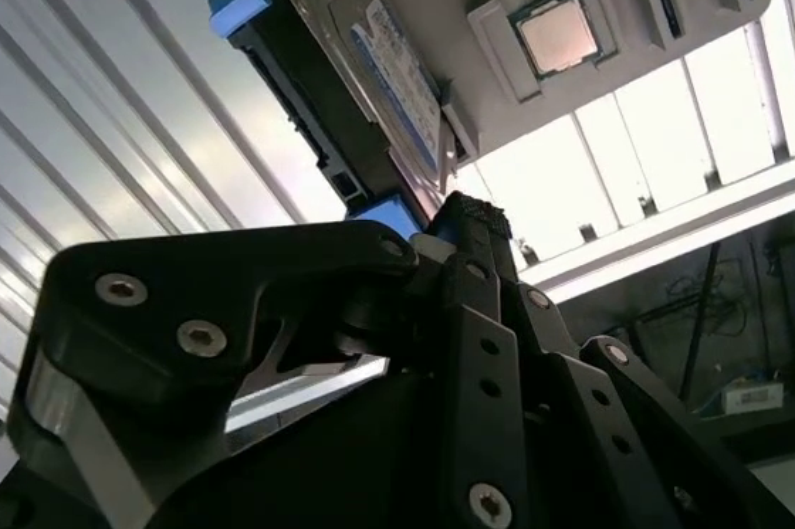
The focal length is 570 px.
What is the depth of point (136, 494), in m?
0.064
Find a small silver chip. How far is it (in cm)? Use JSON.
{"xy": [557, 34], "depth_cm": 28.2}
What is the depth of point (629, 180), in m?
0.344
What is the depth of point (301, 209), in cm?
36.0
